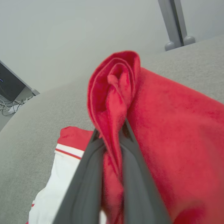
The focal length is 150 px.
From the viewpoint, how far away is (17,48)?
0.816 m

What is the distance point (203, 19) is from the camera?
49.5 centimetres

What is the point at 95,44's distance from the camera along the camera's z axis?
0.684 metres

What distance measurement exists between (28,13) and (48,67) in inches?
11.31

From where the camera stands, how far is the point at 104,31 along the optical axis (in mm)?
625

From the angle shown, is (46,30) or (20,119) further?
(46,30)

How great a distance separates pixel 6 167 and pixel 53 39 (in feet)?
1.979

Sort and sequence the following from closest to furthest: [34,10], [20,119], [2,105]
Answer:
[20,119]
[34,10]
[2,105]

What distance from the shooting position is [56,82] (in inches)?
37.84

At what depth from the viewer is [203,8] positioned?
474 mm

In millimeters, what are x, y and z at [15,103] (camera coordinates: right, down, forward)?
(-1237, -111, 1962)

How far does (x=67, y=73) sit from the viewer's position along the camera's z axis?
881 mm

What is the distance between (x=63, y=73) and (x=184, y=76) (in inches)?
30.19

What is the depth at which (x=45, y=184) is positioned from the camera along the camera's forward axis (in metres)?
0.250

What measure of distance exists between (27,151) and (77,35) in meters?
0.544

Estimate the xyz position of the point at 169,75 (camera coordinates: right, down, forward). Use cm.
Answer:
(10.4, -6.6, 27.1)

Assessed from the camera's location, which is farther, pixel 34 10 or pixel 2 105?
pixel 2 105

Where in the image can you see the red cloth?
(180, 140)
